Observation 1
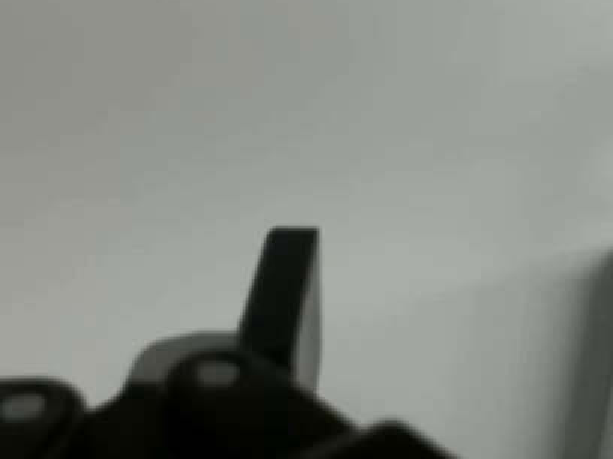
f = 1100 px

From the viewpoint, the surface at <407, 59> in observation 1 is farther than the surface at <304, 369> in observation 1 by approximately 21 cm.
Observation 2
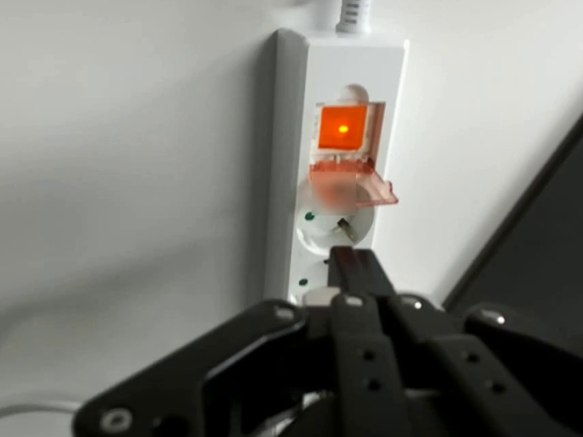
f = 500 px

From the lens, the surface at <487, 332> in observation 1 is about 36 cm away.
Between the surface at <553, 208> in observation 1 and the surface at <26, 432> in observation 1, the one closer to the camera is the surface at <26, 432> in observation 1.
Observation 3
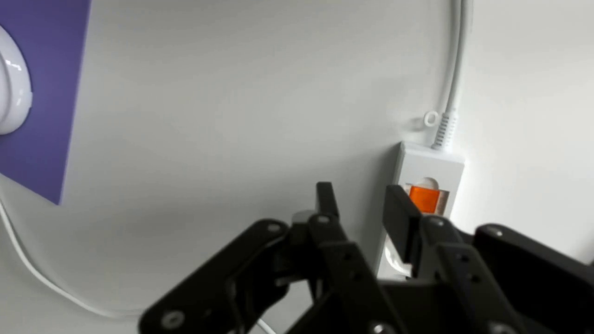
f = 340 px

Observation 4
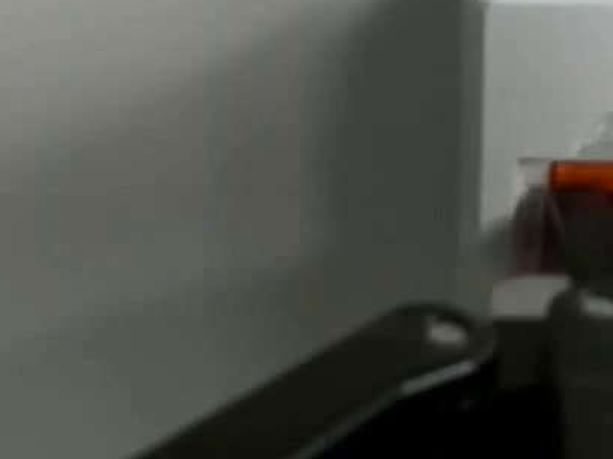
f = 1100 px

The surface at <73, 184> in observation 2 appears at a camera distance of 24 cm.
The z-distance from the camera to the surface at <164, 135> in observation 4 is 21 cm.
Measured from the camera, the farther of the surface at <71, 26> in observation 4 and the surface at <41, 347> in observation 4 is the surface at <41, 347> in observation 4.
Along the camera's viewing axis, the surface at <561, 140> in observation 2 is 32 cm out.
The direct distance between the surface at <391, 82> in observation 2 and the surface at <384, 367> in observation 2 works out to 16 cm.
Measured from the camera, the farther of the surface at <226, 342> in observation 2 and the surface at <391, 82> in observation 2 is the surface at <391, 82> in observation 2.
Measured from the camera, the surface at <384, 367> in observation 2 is 10 cm away.
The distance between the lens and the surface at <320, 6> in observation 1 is 35 cm.
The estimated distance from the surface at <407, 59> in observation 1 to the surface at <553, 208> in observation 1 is 7 cm.
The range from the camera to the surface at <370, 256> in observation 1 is 36 cm.
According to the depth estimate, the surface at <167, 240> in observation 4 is 22 cm from the camera.
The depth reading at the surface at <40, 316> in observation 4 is 24 cm.
